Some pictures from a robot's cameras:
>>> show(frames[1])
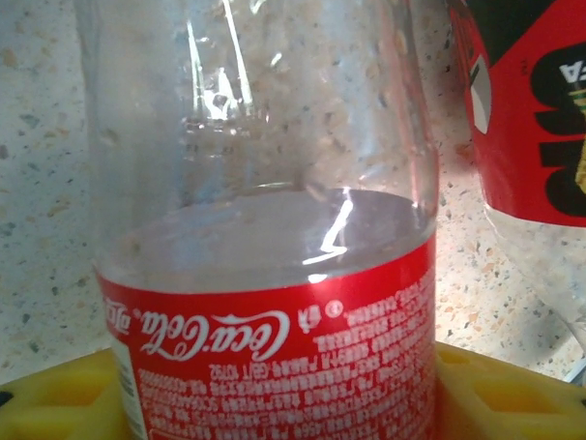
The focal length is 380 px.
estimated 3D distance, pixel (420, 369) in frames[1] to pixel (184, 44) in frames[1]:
9 centimetres
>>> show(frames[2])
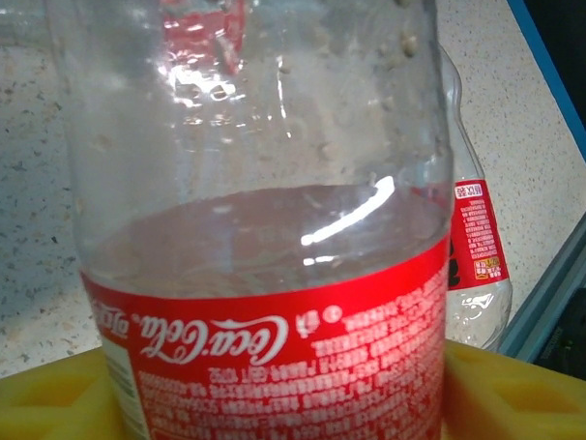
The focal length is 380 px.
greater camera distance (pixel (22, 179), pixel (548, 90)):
pixel (548, 90)
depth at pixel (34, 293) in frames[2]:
17 centimetres
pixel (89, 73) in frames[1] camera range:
9 centimetres
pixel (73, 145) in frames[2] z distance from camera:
18 centimetres
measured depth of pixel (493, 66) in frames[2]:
42 centimetres
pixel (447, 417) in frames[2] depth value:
8 centimetres
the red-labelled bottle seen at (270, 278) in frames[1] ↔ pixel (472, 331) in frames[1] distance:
11 centimetres
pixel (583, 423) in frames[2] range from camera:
6 centimetres
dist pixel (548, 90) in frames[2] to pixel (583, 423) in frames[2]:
54 centimetres
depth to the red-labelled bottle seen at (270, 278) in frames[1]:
5 centimetres
